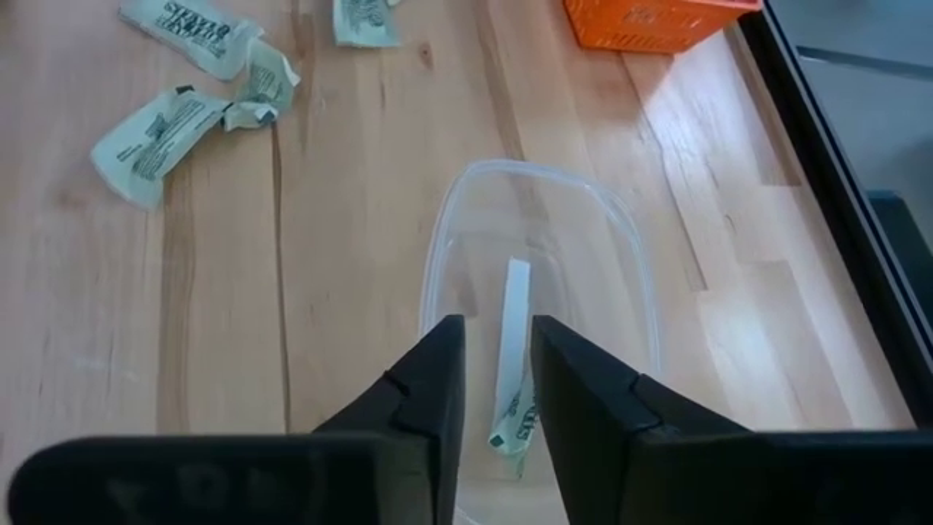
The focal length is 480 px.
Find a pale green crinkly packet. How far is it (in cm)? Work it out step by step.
Pixel: (143, 146)
Endpoints: (115, 190), (190, 87)
Apparent size = sqrt((190 - 115)^2 + (190 - 87)^2) = 127 px
Actual size ≈ 5.7 cm
Depth = focal length * actual size / apparent size = 480 * 5.7 / 127 = 21.5 cm
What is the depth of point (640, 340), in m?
0.247
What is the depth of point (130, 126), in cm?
19.6
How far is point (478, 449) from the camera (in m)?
0.200
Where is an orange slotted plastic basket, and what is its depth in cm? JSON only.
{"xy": [652, 26], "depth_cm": 29.7}
